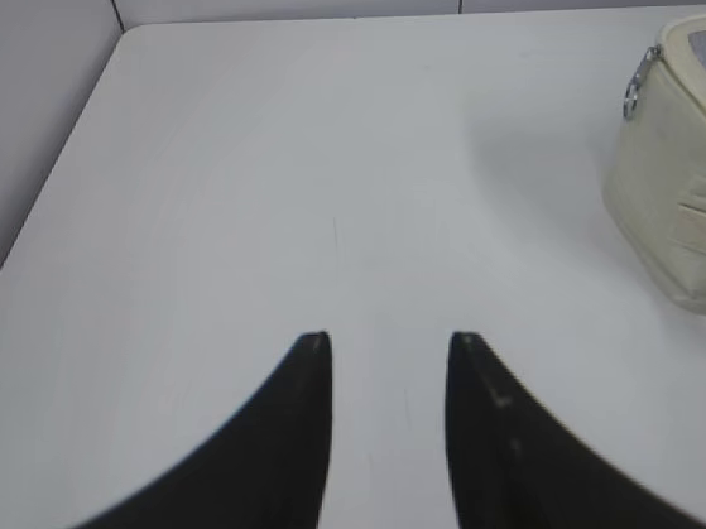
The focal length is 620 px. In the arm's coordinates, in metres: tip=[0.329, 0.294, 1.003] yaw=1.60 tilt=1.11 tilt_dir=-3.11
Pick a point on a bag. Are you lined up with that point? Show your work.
Bag: pixel (702, 177)
Going straight down, the gripper lands: below the image
Gap right in the image ~ 0.178 m
Gap up in the image ~ 0.194 m
Image right, in the arm's axes = (cos(yaw), sin(yaw)) = (cos(1.60), sin(1.60)) = (-0.029, 1.000)
Image up, in the arm's axes = (-sin(yaw), cos(yaw)) = (-1.000, -0.029)
Move = gap right * image right + gap up * image up = 0.178 * (-0.029, 1.000) + 0.194 * (-1.000, -0.029) = (-0.199, 0.172) m
New position = tip + move = (0.329, 0.294) + (-0.199, 0.172) = (0.130, 0.466) m
Distance to move = sqrt((-0.199)**2 + 0.172**2) = 0.263 m
Lined up (within 0.02 m)? 0.263 >= 0.02, so no
